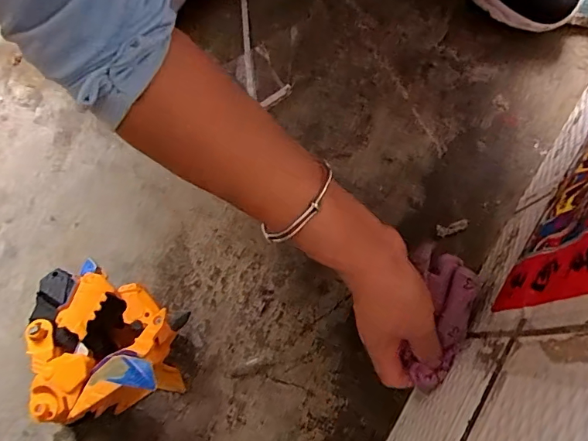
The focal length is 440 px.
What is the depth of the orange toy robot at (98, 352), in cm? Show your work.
Edge pixels: (29, 318), (188, 318)
Actual size: about 13.3 cm
Size in pixels = 188 - 29 = 159 px
Depth = focal length * actual size / size in pixels = 440 * 13.3 / 159 = 36.8 cm
